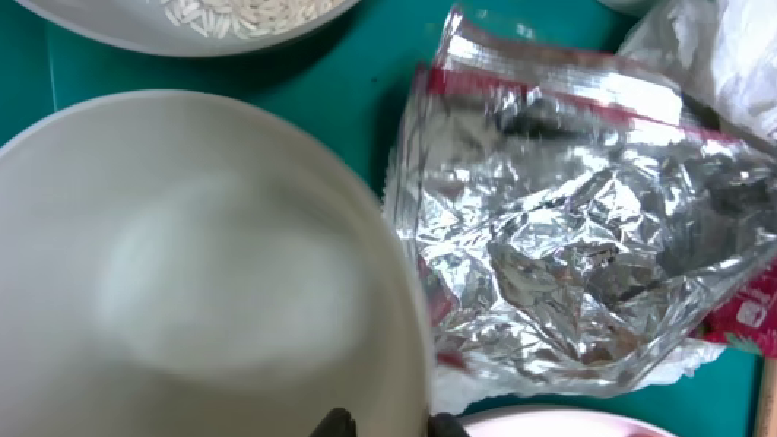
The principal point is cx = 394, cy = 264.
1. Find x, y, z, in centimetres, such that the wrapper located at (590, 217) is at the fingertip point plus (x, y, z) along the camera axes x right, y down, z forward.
(5.2, -4.6, 2.7)
